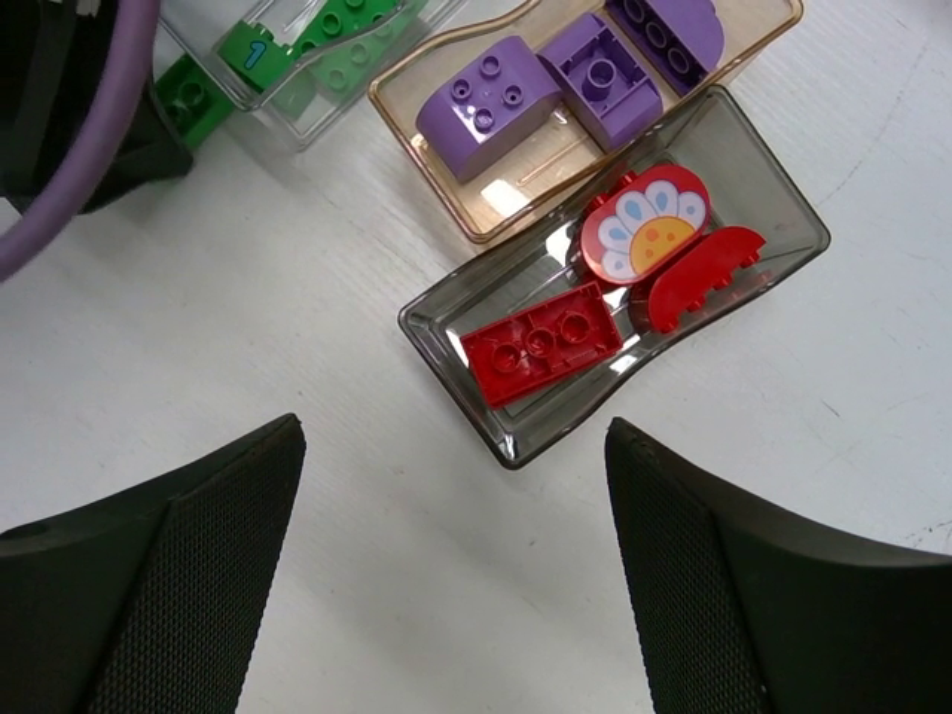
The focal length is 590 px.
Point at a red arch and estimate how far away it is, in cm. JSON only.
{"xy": [699, 274], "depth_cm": 26.0}
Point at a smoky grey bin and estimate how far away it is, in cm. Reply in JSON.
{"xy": [491, 421], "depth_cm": 24.4}
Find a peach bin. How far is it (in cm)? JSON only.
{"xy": [420, 174], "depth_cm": 29.6}
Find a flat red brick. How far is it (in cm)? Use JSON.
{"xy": [539, 347], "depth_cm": 25.6}
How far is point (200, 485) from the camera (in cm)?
9.6
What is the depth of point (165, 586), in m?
0.084
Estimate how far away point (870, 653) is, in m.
0.054
